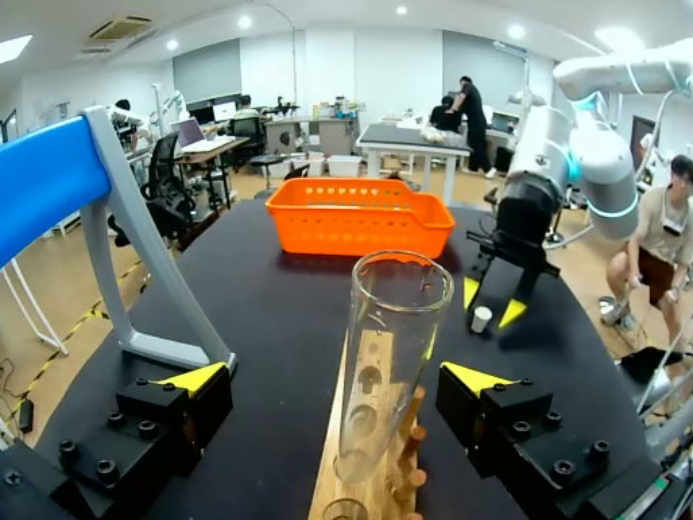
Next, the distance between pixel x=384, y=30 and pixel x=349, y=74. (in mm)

Around 1109 millimeters

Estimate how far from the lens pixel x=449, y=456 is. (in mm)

Around 190 millimeters

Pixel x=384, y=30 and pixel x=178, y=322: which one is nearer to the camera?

Pixel x=178, y=322

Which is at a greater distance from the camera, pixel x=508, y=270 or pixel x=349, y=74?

Pixel x=349, y=74

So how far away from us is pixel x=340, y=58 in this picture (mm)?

Around 4046 millimeters

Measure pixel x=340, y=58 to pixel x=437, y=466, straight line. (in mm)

Around 5313 millimeters

